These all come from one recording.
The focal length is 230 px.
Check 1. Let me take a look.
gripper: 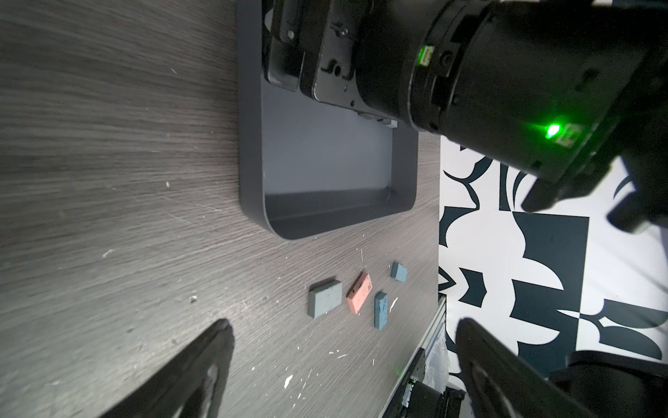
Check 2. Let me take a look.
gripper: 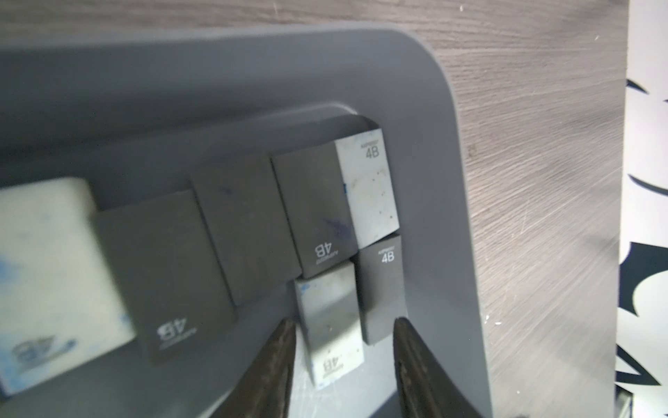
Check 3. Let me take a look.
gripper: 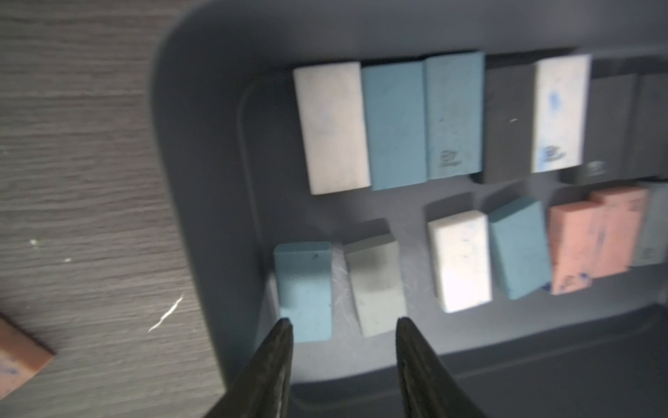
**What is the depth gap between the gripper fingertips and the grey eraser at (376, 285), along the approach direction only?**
about 21 mm

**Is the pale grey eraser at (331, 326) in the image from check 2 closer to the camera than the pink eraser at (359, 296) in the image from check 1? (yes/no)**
yes

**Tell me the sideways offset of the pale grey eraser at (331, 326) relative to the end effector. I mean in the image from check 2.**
3 mm left

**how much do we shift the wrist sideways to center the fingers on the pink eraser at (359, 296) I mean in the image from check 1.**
25 mm right

